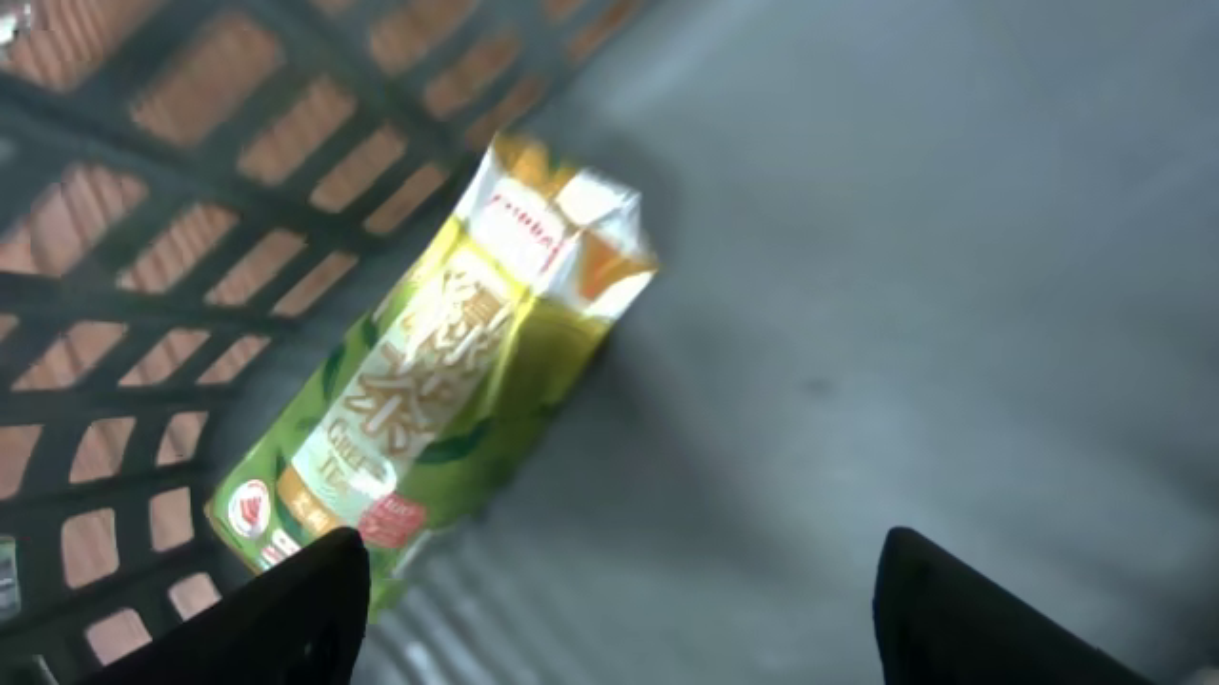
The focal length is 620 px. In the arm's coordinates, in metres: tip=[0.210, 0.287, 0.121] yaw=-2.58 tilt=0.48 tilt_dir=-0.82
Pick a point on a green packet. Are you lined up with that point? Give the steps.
Green packet: pixel (408, 427)
Spot straight below the gripper: (639, 459)
Gap right in the picture ≈ -0.053 m
Gap up in the picture ≈ 0.015 m
Picture right, in the arm's axes = (cos(yaw), sin(yaw)) = (cos(-2.58), sin(-2.58)) = (-0.846, -0.533)
Picture up, in the arm's axes = (-sin(yaw), cos(yaw)) = (0.533, -0.846)
Move = gap right · picture right + gap up · picture up = -0.053 · (-0.846, -0.533) + 0.015 · (0.533, -0.846) = (0.053, 0.016) m
New position = tip + move = (0.210, 0.287) + (0.053, 0.016) = (0.263, 0.303) m
Distance to move = √(0.053² + 0.016²) = 0.055 m
Lined up (within 0.02 m)? 0.055 ≥ 0.02, so no
